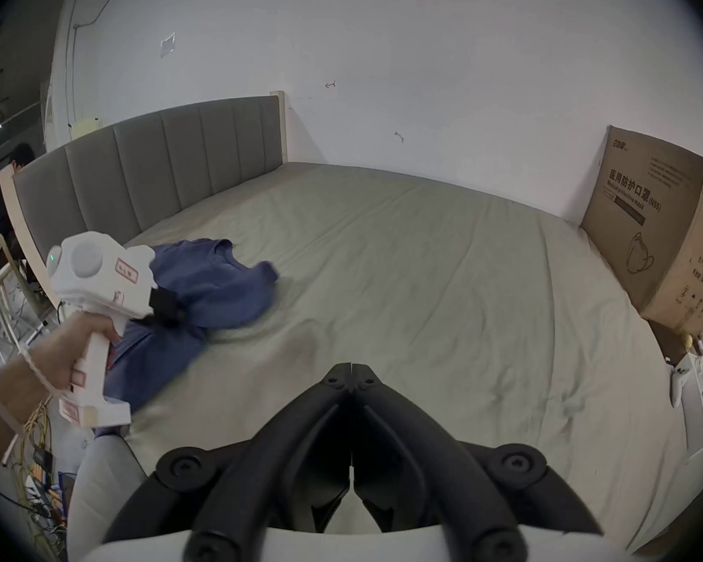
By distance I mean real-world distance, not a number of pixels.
What's the distance between the spot at pixel 446,387 and the spot at pixel 353,142? A rough figure will do.
Answer:
1.05 meters
For the spot at pixel 446,387 and the spot at pixel 353,142, whose distance to the camera is larger?
Answer:
the spot at pixel 353,142
What's the range from the camera to the spot at pixel 492,381? A rough figure will do.
Answer:
0.27 meters
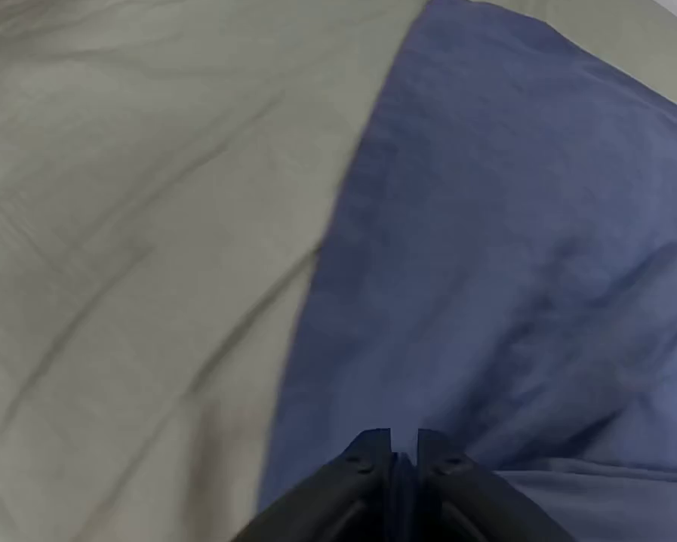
What's the distance between the spot at pixel 472,189 and the spot at pixel 430,75? A rough figure will do.
Answer:
0.10 meters
For the spot at pixel 439,232 and the spot at pixel 528,146, whose distance to the camera is larger?
Answer:
the spot at pixel 528,146
What's the range from the camera to the spot at pixel 430,75? A rough figure will do.
Answer:
0.27 meters
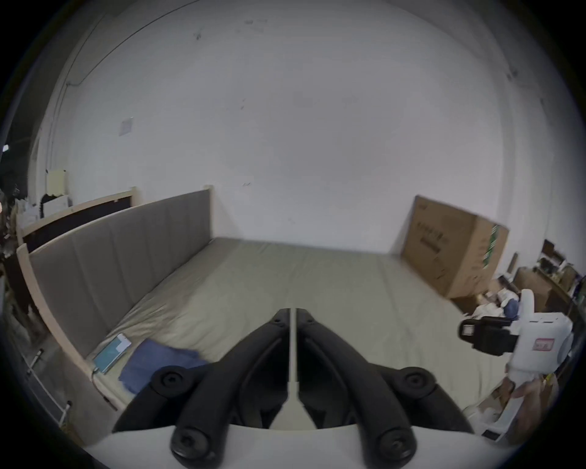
What's the distance between the spot at pixel 299,180 and the spot at pixel 318,143? A rough figure will do.
Answer:
0.28 meters
For the spot at pixel 400,167 and the spot at pixel 342,325, whose distance to the camera is larger?
Answer:
the spot at pixel 400,167
What's the range from the camera to the spot at pixel 326,244? A rough figure will do.
Answer:
1.24 meters
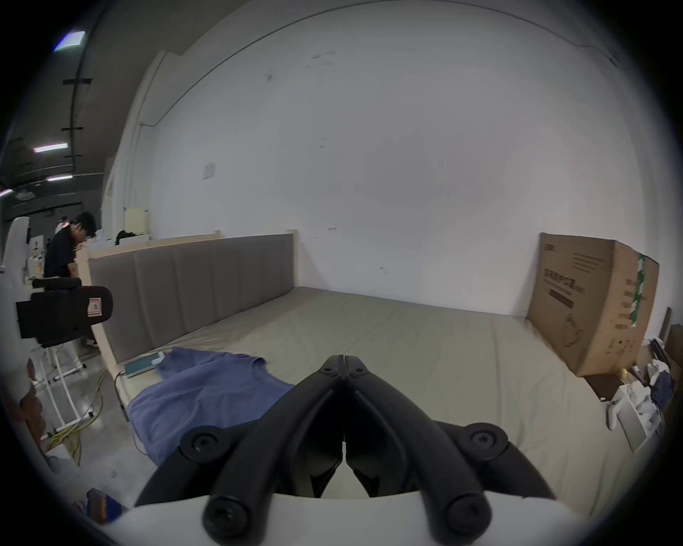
What's the distance between the spot at pixel 414,385 and the spot at pixel 175,301? A rough figure will do.
Answer:
0.84 meters
For the spot at pixel 506,278 and the spot at pixel 414,385, whose distance to the camera is larger?
Answer:
the spot at pixel 506,278
What's the range from the camera to the spot at pixel 335,132? A rough figure will do.
Answer:
1.08 meters
